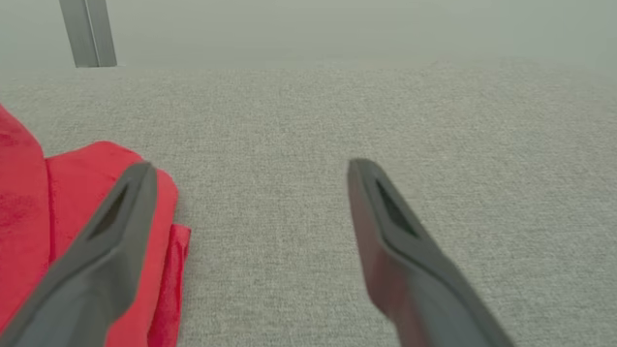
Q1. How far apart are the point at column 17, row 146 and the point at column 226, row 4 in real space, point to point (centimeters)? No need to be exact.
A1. 55

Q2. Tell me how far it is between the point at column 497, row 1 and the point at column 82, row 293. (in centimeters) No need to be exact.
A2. 83

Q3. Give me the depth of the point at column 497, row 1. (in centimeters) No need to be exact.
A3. 78

